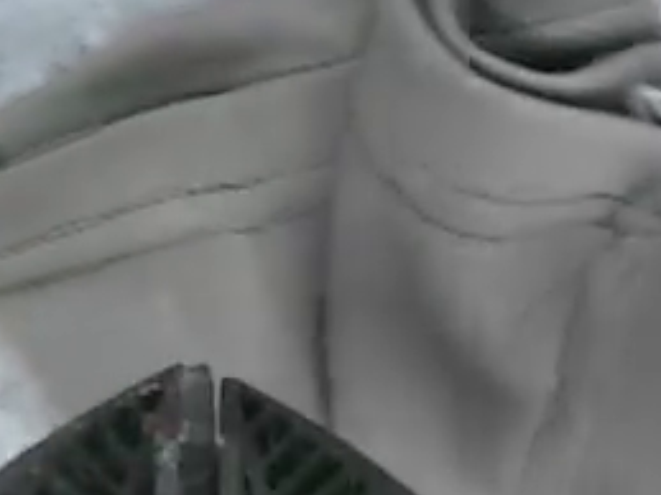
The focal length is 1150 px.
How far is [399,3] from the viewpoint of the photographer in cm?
14.2

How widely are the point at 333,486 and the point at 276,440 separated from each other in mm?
11

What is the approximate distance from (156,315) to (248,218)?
0.021m

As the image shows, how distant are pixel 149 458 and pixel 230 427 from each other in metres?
0.011

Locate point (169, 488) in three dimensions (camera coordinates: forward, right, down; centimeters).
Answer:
(12.0, -1.7, 2.5)

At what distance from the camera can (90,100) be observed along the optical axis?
156 mm

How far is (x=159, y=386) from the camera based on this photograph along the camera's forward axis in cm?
12.9

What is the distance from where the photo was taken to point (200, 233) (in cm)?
16.3

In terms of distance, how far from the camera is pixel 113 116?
156 mm

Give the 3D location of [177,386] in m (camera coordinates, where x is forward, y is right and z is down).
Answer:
(0.130, -0.017, 0.016)

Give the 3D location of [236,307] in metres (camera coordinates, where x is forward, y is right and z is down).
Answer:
(0.168, -0.014, 0.009)

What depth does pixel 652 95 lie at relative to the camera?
0.150 metres

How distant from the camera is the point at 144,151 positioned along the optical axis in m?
0.157

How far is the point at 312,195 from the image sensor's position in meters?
0.160

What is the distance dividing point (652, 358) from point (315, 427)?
2.78 inches

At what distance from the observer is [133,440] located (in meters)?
0.119
